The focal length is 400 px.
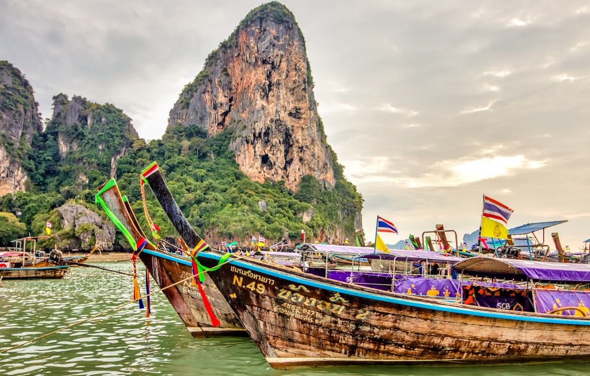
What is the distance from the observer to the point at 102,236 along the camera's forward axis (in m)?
55.9

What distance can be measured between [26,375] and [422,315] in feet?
21.7

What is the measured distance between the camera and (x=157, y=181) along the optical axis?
7691 millimetres

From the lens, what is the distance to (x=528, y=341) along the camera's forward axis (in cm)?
722

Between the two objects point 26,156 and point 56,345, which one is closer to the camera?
point 56,345

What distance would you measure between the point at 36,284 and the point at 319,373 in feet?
68.1

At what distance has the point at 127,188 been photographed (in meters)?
74.8

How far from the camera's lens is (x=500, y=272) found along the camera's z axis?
9.48 meters

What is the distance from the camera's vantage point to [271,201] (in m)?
73.2

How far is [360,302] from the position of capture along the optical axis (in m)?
6.49

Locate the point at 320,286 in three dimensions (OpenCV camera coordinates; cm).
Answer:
(41, 159, 645)

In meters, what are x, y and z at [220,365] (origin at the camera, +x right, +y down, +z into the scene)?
(-1.36, 3.23, 7.25)

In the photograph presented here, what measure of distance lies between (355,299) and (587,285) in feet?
28.1

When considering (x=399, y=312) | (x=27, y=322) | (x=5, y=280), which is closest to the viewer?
(x=399, y=312)

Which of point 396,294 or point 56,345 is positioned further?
point 56,345

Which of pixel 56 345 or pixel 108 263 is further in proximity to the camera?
pixel 108 263

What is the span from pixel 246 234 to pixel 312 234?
1512cm

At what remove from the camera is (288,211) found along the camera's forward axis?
2918 inches

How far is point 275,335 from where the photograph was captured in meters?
6.76

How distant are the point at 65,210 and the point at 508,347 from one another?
61.4 meters

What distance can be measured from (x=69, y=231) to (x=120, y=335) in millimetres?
50450

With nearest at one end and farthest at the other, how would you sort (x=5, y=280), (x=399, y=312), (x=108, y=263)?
(x=399, y=312), (x=5, y=280), (x=108, y=263)

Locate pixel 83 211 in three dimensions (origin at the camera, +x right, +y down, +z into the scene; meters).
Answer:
(-30.21, 3.41, 56.94)
